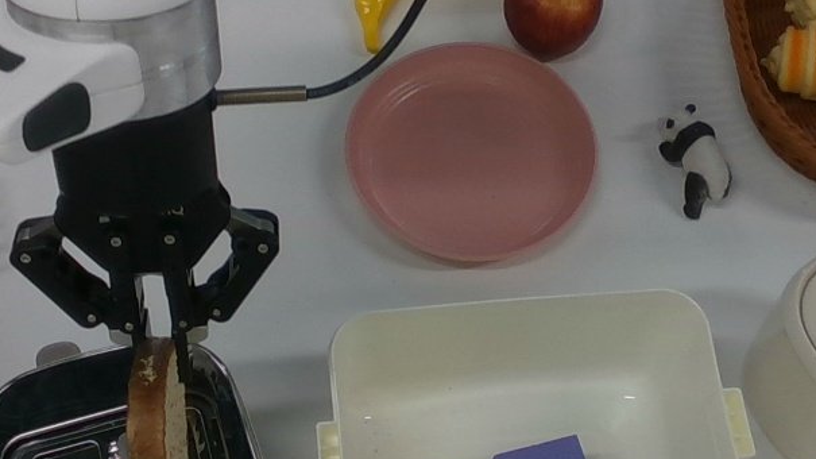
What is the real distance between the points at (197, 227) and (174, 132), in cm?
6.8
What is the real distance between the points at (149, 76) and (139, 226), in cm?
10.4
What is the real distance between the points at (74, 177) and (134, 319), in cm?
10.1
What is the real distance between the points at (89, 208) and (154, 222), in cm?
4.1
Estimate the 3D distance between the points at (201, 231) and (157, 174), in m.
0.06
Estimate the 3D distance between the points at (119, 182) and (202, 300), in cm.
10.6
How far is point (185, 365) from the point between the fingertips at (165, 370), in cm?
2.2
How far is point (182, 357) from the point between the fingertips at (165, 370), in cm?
2.5
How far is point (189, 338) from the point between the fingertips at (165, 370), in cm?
3.4
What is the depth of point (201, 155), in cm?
55.2
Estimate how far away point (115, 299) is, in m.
0.60
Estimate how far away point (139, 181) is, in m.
0.54
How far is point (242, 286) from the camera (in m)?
0.61
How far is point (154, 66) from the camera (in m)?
0.50
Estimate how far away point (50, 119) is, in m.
0.48
